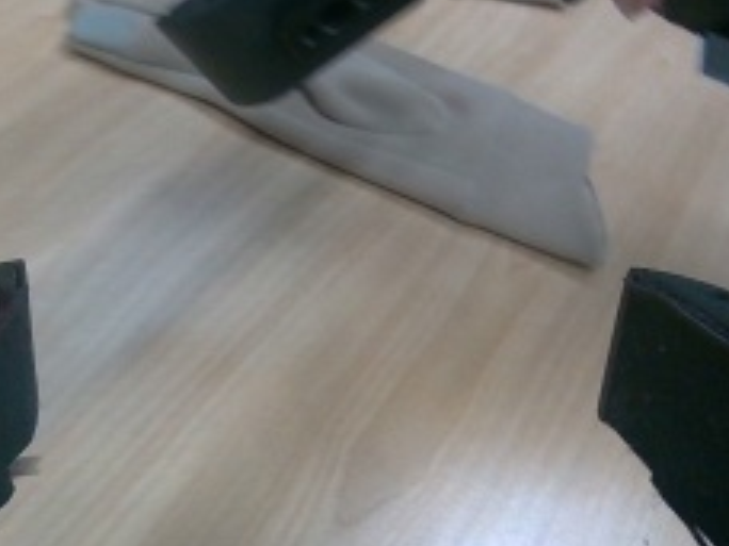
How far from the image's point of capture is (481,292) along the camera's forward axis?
0.898ft

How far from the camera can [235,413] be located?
213mm

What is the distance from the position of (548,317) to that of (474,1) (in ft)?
0.655

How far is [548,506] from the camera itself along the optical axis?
0.755 feet

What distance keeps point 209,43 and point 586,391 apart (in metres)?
0.196

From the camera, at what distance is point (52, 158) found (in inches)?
9.72

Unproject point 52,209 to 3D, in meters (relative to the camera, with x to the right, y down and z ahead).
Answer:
(-0.111, -0.023, 0.234)

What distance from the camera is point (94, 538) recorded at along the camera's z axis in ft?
0.587

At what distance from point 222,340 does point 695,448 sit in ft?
0.536

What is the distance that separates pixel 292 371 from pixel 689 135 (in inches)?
10.03

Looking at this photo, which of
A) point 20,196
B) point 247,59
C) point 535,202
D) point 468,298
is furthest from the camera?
point 535,202

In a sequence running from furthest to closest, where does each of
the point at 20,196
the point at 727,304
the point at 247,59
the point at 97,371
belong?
the point at 20,196 → the point at 97,371 → the point at 247,59 → the point at 727,304

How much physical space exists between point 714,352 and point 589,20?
369mm

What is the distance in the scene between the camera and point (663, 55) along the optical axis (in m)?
0.411

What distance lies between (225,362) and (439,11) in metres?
0.241

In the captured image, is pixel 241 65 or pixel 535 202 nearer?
pixel 241 65

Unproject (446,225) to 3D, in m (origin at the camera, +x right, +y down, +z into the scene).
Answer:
(0.031, -0.019, 0.289)

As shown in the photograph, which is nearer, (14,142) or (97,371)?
(97,371)

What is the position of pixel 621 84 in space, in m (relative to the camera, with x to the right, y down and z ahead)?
(0.130, -0.097, 0.383)

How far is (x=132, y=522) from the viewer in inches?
7.28

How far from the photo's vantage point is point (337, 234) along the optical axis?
10.58 inches

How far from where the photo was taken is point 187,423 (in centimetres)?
20.6

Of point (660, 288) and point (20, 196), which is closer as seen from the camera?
point (660, 288)
